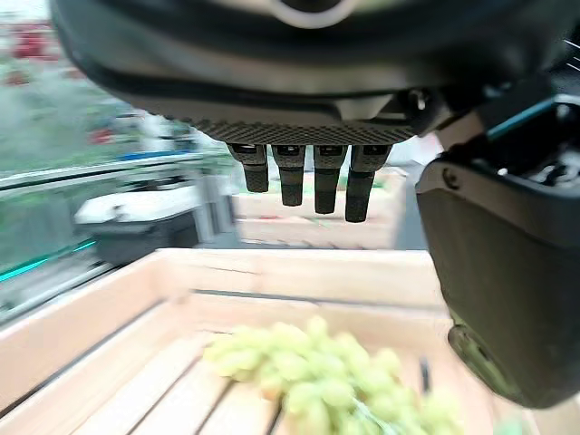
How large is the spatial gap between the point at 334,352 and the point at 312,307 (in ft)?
0.28

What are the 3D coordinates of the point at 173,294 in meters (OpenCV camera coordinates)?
(-0.190, 0.097, 0.402)

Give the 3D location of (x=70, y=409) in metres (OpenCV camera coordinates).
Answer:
(-0.241, 0.187, 0.280)

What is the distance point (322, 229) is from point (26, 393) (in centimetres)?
53.9

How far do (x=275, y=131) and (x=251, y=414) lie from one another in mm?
270

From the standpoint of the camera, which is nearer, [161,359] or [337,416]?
[337,416]

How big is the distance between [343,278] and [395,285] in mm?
57

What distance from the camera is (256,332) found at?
315 millimetres

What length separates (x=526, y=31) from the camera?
0.131ft

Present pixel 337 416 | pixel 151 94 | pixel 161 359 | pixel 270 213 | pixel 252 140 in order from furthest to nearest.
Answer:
1. pixel 270 213
2. pixel 161 359
3. pixel 337 416
4. pixel 252 140
5. pixel 151 94

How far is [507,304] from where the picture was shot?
0.204 feet

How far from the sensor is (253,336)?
0.31 metres

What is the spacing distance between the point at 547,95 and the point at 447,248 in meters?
0.04

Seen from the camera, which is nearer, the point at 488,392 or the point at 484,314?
the point at 484,314

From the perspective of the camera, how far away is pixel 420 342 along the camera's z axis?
289mm

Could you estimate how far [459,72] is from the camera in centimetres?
4.7

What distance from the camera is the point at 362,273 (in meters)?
0.30

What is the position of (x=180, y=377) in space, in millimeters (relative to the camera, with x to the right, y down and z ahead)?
(-140, 170, 313)

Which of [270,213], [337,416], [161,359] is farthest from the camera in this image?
[270,213]

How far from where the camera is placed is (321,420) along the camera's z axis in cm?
21.0

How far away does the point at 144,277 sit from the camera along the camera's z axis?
38.0 cm

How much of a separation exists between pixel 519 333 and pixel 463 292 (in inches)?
0.55

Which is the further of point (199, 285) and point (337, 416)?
point (199, 285)
